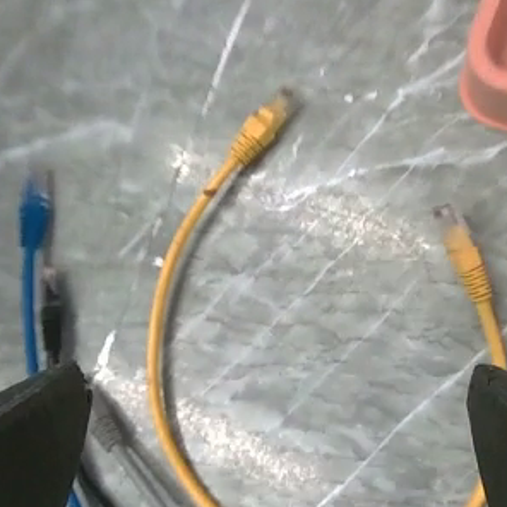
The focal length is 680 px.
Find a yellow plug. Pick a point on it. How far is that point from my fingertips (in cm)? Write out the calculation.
Where the fingertips would meet: pixel (274, 381), depth ≈ 14.9 cm
Yellow plug: pixel (261, 129), depth ≈ 31.2 cm
Forward = object depth - fingertip depth = 31.2 - 14.9 = 16.3 cm
Right of the fingertips ≈ -1.2 cm
Down from the fingertips ≈ -9.6 cm
Distance = sqrt(forward^2 + right^2 + down^2) = sqrt(16.3^2 + (-1.2)^2 + (-9.6)^2) = 19.0 cm
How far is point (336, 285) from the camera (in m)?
0.309
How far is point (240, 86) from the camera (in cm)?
33.0
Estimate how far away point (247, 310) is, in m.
0.320
